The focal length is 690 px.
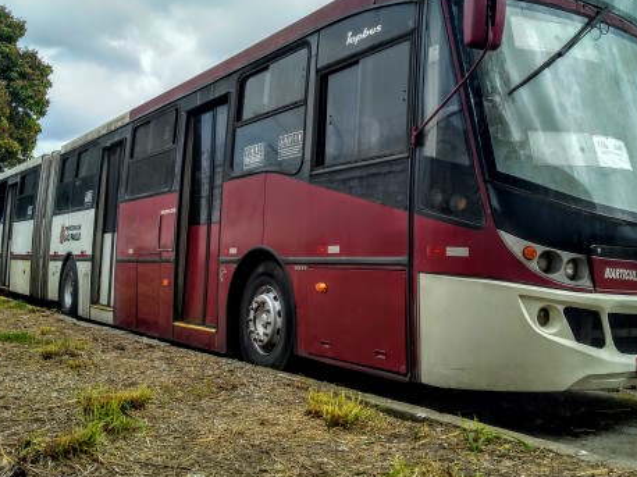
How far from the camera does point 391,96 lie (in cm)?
494

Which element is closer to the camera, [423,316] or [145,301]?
[423,316]

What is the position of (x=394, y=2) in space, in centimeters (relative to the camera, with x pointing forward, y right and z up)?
(499, 56, 175)

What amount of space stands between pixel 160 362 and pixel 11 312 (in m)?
5.75

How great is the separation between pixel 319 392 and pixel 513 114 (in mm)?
2142

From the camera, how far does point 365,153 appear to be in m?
5.12

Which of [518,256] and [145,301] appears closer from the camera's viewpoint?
[518,256]

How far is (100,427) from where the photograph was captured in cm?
328

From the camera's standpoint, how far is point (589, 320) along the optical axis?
4269 mm

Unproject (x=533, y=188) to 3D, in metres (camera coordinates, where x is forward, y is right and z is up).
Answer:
(4.23, 1.32, 0.31)

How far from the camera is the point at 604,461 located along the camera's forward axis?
3.24 m

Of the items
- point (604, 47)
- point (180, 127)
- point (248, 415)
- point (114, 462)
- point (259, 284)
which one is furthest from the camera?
point (180, 127)

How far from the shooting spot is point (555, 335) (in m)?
4.12

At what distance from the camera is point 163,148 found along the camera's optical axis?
857 cm

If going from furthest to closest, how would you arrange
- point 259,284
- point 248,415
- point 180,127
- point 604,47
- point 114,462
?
1. point 180,127
2. point 259,284
3. point 604,47
4. point 248,415
5. point 114,462

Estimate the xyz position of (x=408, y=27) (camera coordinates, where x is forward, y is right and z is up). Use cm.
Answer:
(483, 64, 151)

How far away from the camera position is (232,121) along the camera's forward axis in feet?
23.2

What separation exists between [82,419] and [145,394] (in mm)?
495

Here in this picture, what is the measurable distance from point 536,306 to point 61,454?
269 cm

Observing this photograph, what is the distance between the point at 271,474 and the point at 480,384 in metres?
1.75

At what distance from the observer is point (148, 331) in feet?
28.4

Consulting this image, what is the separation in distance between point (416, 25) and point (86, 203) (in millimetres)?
7791

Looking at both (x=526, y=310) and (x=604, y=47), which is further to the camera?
(x=604, y=47)
